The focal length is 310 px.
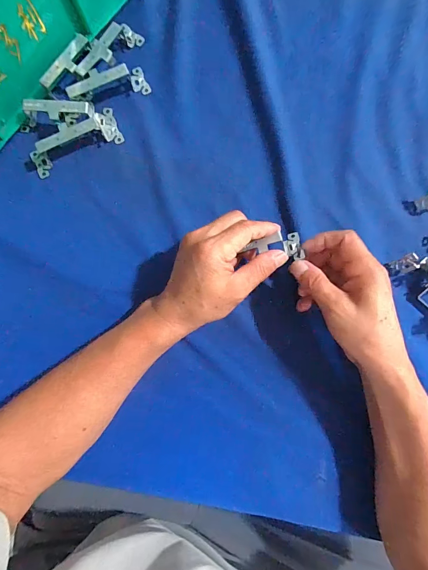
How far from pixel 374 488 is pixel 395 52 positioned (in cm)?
49.0

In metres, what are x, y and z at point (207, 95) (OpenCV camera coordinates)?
(-0.008, -0.224, 0.370)

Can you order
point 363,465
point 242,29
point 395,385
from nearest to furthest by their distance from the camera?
point 395,385 → point 363,465 → point 242,29

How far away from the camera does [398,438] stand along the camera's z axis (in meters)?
0.293

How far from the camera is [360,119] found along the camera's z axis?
1.204 ft

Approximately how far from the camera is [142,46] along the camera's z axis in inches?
14.73

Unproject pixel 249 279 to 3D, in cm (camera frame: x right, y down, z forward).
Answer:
(3.3, -0.5, 29.2)

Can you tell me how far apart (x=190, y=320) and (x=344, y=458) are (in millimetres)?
228

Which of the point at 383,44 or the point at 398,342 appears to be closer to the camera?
the point at 398,342

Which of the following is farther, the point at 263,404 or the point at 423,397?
the point at 263,404

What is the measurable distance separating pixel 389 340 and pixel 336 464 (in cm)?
16.2

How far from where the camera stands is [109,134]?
14.34 inches

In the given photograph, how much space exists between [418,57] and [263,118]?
0.197 m

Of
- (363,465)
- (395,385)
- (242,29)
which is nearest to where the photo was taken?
(395,385)

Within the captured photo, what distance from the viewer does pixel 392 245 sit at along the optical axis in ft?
1.175

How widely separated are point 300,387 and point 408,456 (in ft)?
0.364

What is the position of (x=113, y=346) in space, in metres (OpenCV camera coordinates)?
(-0.096, 0.058, 0.299)

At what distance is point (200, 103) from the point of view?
0.370m

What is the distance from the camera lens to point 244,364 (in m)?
0.353

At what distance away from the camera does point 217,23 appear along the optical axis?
37.1 centimetres

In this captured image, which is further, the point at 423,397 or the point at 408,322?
the point at 408,322

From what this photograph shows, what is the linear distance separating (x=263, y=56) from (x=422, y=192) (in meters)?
0.242

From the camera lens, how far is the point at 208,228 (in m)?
0.296
